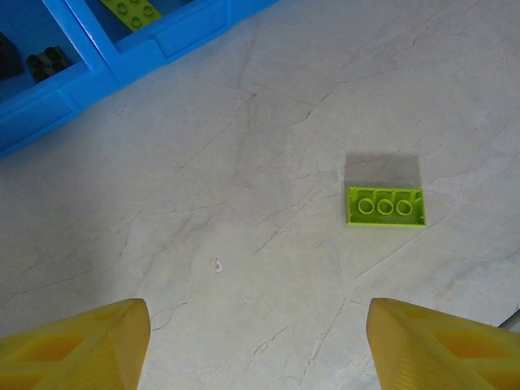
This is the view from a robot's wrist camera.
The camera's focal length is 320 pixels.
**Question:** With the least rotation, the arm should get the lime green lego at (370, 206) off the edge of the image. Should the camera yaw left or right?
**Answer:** left

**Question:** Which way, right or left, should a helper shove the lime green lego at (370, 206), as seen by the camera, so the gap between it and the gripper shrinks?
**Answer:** left

